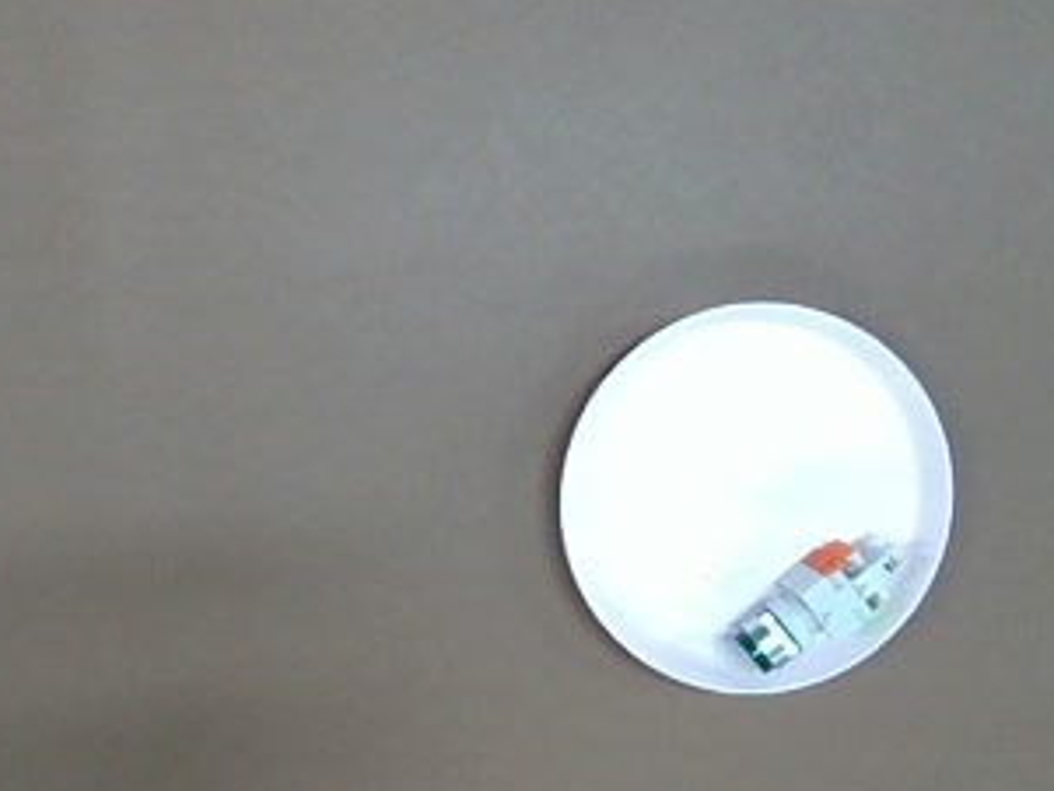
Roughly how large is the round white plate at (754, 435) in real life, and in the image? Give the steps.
True size ≈ 18.3 cm
Opposite edges: (562, 498), (950, 498)
Size in the image = 950 − 562 = 388 px
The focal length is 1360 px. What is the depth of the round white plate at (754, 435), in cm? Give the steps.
Distance from the camera = focal length × true size ÷ size in the image = 1360 × 18.3 ÷ 388 = 64.1 cm
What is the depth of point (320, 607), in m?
0.66
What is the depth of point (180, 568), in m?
0.65
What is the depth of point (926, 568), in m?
0.64
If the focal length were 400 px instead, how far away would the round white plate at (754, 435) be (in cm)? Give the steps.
Distance from the camera = focal length × true size ÷ size in the image = 400 × 18.3 ÷ 388 = 18.9 cm
